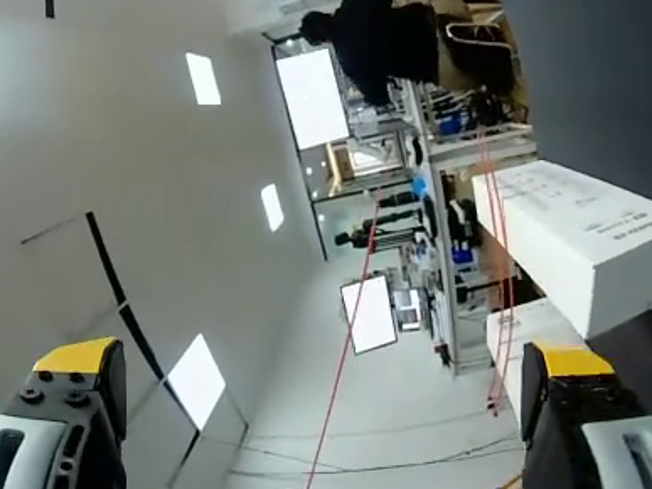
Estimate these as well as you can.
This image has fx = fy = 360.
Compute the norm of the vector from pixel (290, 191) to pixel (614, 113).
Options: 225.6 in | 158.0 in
225.6 in
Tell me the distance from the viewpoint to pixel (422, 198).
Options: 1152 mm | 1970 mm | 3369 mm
1970 mm
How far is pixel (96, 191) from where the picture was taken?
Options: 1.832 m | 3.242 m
1.832 m
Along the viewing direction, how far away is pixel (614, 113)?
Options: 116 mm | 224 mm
224 mm
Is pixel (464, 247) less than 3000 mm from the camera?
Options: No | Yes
No
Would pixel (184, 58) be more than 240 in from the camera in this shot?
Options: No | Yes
No
